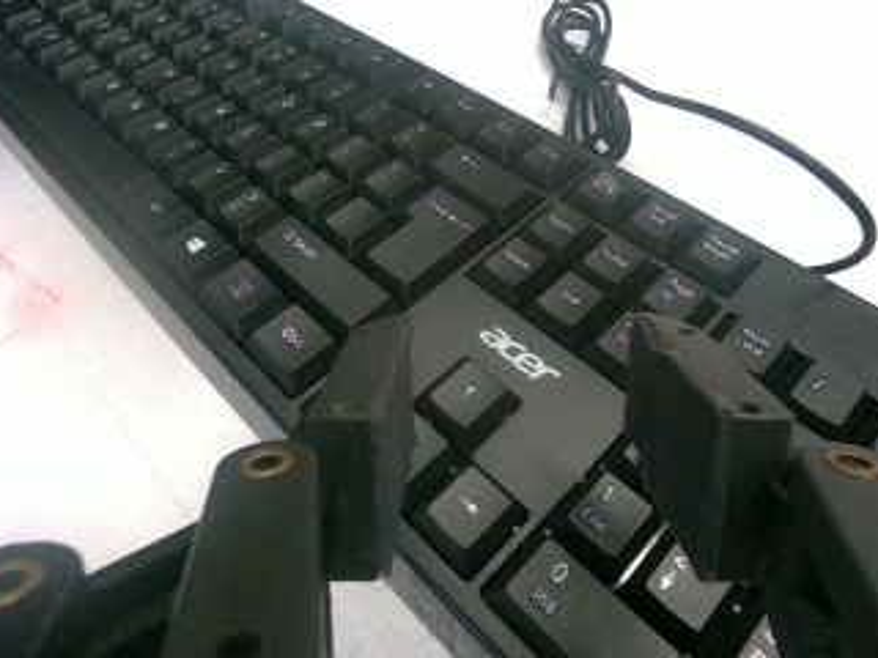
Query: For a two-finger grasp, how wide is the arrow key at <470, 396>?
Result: In reality, the arrow key at <470, 396> is 1.8 cm wide.
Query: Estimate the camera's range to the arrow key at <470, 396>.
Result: The range from the camera to the arrow key at <470, 396> is 14.0 cm.
